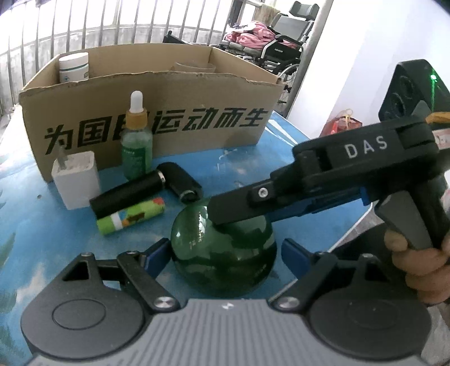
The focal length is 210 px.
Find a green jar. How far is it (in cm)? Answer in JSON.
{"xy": [224, 261], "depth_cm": 11.9}
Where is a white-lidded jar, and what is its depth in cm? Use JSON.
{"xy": [74, 66], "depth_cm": 21.2}
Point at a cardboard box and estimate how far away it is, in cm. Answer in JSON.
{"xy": [196, 112], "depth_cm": 22.4}
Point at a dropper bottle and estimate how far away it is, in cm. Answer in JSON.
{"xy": [136, 135], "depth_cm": 17.9}
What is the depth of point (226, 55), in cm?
34.0
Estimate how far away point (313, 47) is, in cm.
108.8
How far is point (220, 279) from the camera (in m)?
0.119
